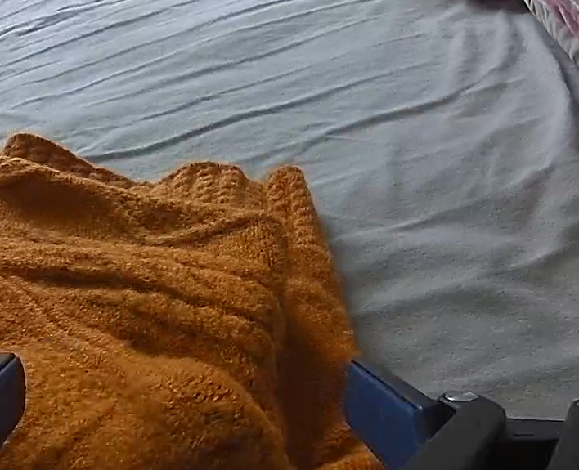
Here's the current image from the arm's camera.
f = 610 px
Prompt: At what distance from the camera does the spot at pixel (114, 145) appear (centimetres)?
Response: 47.7

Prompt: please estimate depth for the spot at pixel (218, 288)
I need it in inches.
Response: 7.8

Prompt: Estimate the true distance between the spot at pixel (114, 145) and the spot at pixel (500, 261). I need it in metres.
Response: 0.319

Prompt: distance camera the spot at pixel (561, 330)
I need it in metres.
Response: 0.260

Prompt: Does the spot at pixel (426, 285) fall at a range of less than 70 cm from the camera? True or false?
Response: True.

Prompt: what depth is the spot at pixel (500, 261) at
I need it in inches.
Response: 11.7

